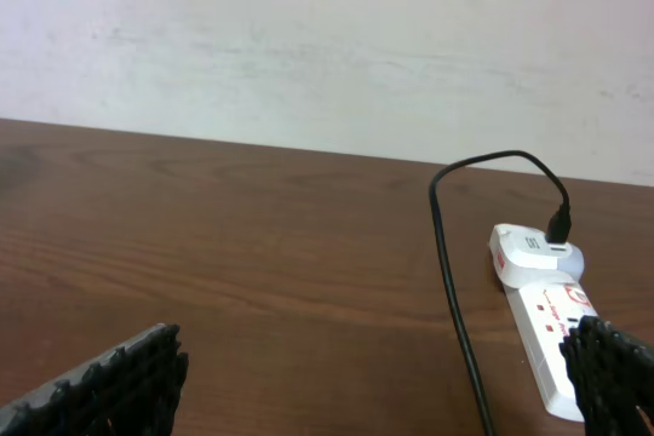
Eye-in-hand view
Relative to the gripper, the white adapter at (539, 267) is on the right.
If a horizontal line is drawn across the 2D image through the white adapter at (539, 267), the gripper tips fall below it.
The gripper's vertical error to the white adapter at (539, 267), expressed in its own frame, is 102 mm down.
